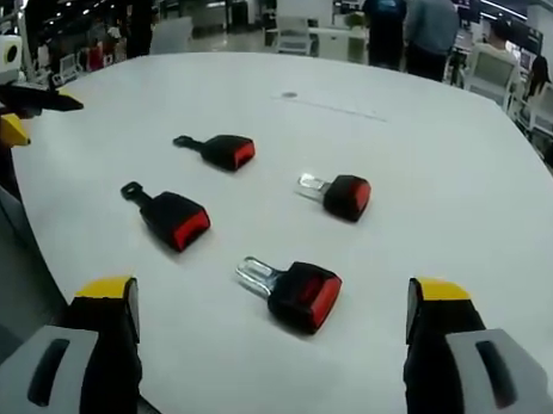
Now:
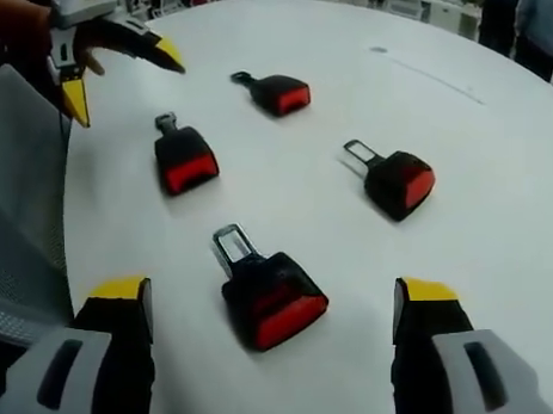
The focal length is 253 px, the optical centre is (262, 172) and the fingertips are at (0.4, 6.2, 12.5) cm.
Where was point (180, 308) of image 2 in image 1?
[230, 331]
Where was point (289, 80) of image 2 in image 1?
[233, 138]
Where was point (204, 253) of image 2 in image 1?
[231, 286]
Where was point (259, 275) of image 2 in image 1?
[291, 279]
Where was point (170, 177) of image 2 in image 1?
[176, 236]
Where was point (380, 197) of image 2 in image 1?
[337, 210]
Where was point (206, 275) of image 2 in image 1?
[241, 300]
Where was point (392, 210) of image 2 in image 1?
[349, 216]
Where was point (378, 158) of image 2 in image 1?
[326, 184]
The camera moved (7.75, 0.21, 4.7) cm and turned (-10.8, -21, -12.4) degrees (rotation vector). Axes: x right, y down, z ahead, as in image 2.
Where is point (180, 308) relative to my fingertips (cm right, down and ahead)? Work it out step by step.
In image 1: (230, 331)
Lens distortion: large, but it mostly cancels out here
Without the rotation = (230, 331) rotated by (10.8, 21, 12.4) degrees = (296, 271)
Shift in x = 296 − 180 = 116 px
Pixels from centre = 296 − 262 = 34 px
Depth = (focal length × move right − pixels from centre × move ahead) / shift = (253 × 7.75 − 34 × 4.7) / 116 = (1960.75 − 159.8) / 116 = 1800.95 / 116 = 15.5 cm
Right of the camera ≈ -5.8 cm
Down from the camera ≈ 9.7 cm
From the fingertips = (right, down, depth) − fingertips = (-5.8, 9.7, 15.5) − (0.4, 6.2, 12.5) = (-6.2, 3.5, 3.0) cm
Between the fingers? no
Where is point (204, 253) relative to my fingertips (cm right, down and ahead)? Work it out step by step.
In image 1: (231, 286)
Lens distortion: small
Without the rotation = (231, 286) rotated by (10.8, 21, 12.4) degrees = (306, 234)
Shift in x = 306 − 204 = 102 px
Pixels from centre = 306 − 262 = 44 px
Depth = (focal length × move right − pixels from centre × move ahead) / shift = (253 × 7.75 − 44 × 4.7) / 102 = (1960.75 − 206.8) / 102 = 1753.95 / 102 = 17.2 cm
Right of the camera ≈ -4.2 cm
Down from the camera ≈ 5.8 cm
From the fingertips = (right, down, depth) − fingertips = (-4.2, 5.8, 17.2) − (0.4, 6.2, 12.5) = (-4.6, -0.4, 4.7) cm
Between the fingers? no
